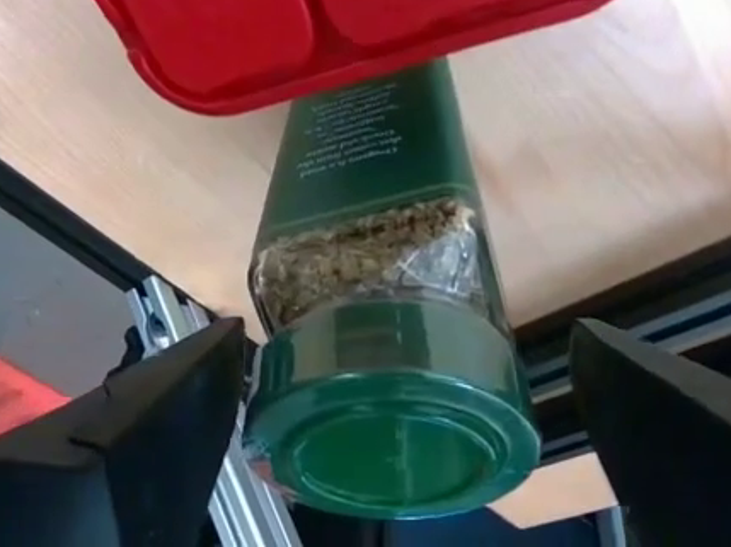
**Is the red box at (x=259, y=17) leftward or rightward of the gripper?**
left

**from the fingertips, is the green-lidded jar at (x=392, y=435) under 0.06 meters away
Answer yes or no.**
yes

